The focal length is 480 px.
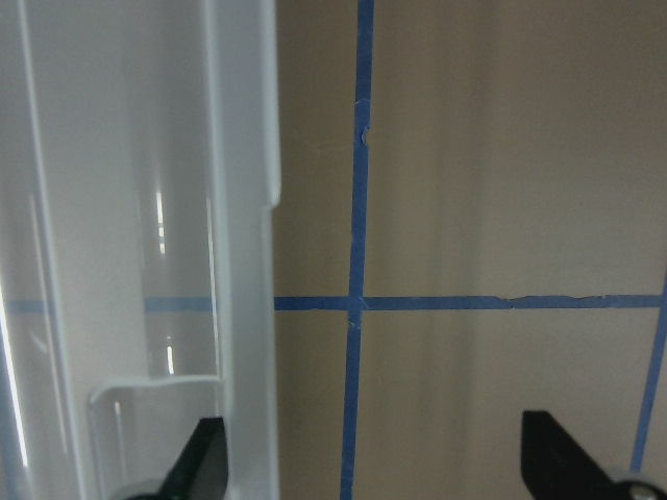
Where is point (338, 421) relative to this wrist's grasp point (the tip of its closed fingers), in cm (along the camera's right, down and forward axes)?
(-1.0, 6.8, 19.6)

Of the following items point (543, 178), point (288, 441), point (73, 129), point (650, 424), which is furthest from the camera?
point (650, 424)

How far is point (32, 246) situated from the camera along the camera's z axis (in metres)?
0.30

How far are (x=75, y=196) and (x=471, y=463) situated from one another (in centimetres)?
34.2

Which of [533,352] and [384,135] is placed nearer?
[384,135]

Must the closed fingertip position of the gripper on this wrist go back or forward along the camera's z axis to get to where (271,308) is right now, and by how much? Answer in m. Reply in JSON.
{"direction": "forward", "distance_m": 0.171}

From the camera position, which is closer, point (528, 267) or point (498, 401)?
point (528, 267)

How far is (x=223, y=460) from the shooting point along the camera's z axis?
0.460ft

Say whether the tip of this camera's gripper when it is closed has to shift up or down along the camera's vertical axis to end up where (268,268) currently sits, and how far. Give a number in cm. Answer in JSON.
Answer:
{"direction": "up", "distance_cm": 4.5}

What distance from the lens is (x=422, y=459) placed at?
14.61 inches

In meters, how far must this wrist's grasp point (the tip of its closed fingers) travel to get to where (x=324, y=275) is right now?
0.18

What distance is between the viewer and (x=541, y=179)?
33.1 centimetres

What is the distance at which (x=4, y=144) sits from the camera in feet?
0.95

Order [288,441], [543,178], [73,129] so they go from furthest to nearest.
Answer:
[288,441] → [543,178] → [73,129]

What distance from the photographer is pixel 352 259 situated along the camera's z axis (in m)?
0.33

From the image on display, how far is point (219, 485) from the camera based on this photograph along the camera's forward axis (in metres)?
0.14

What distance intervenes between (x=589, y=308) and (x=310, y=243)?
0.696 feet

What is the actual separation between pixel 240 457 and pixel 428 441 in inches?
5.56

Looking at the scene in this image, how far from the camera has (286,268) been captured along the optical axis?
1.070 feet

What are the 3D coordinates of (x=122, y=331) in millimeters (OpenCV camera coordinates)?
(-142, 55, 324)

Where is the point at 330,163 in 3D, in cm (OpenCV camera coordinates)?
(-0.3, -5.6, 31.4)

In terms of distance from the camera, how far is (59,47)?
0.28 m

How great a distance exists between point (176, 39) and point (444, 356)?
275 mm

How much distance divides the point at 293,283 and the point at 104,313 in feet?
0.41

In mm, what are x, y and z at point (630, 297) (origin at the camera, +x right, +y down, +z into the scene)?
(218, 35, 358)

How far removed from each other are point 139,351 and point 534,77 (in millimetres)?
319

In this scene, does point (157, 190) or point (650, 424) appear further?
point (650, 424)
